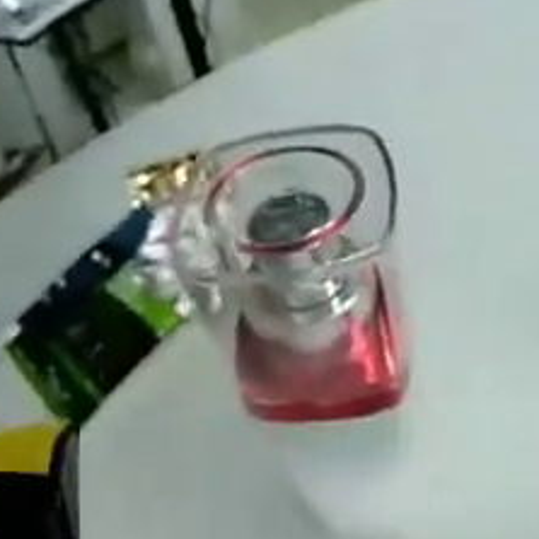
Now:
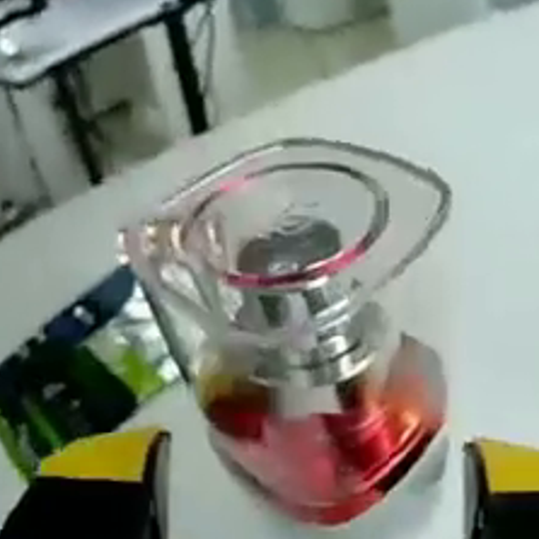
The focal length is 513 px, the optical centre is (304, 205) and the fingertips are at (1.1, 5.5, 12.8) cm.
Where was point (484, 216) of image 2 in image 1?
[468, 157]
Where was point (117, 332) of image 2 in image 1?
[134, 272]
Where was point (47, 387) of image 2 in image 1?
[70, 329]
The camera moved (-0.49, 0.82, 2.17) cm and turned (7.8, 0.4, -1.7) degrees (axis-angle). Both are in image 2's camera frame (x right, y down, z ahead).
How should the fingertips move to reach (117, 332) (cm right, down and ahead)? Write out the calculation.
Same point in image 1: (134, 272)
Lens distortion: too large to triangulate
Depth by eye ≈ 28.4 cm
Right of the camera ≈ -11.1 cm
Down from the camera ≈ 7.5 cm
Offset = (right, down, depth) - fingertips = (-11.1, 7.5, 28.4) - (1.1, 5.5, 12.8) = (-12.2, 2.0, 15.6) cm
Between the fingers? no
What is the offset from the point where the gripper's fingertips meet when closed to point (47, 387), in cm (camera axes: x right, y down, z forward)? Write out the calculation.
Same point in image 1: (70, 329)
Lens distortion: too large to triangulate
Depth by eye ≈ 25.3 cm
Right of the camera ≈ -14.7 cm
Down from the camera ≈ 10.4 cm
Offset = (right, down, depth) - fingertips = (-14.7, 10.4, 25.3) - (1.1, 5.5, 12.8) = (-15.8, 4.9, 12.5) cm
Between the fingers? no
